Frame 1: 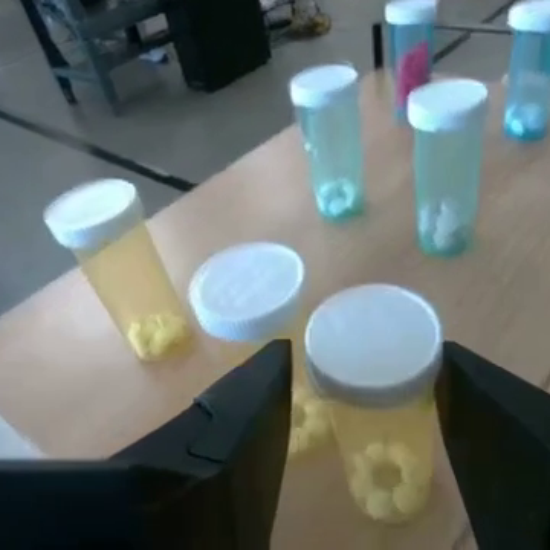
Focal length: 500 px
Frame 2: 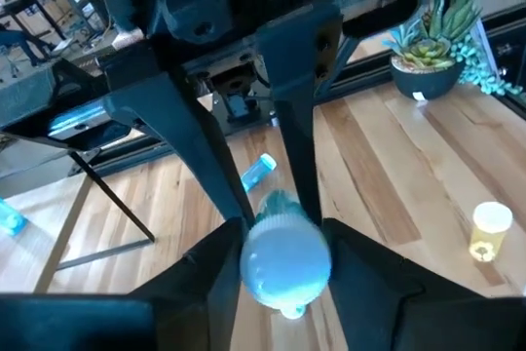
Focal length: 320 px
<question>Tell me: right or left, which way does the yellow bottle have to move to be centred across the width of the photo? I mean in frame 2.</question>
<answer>Left.</answer>
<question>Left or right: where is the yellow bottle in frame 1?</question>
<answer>Right.</answer>
